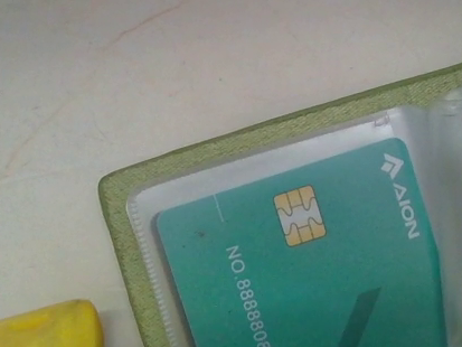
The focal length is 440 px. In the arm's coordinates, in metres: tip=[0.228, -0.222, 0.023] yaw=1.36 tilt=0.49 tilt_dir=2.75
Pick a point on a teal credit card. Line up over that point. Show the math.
Teal credit card: at (304, 268)
Where the gripper would land: (296, 321)
Gap right in the image ≈ 0.002 m
Gap up in the image ≈ 0.012 m
Image right, in the arm's axes = (cos(yaw), sin(yaw)) = (cos(1.36), sin(1.36)) = (0.209, 0.978)
Image up, in the arm's axes = (-sin(yaw), cos(yaw)) = (-0.978, 0.209)
Move = gap right × image right + gap up × image up = 0.002 × (0.209, 0.978) + 0.012 × (-0.978, 0.209) = (-0.011, 0.004) m
Target = tip + move = (0.228, -0.222) + (-0.011, 0.004) = (0.217, -0.218) m
Length of the move = √((-0.011)² + 0.004²) = 0.012 m
Lined up already (within 0.02 m)? 0.012 < 0.02, so yes
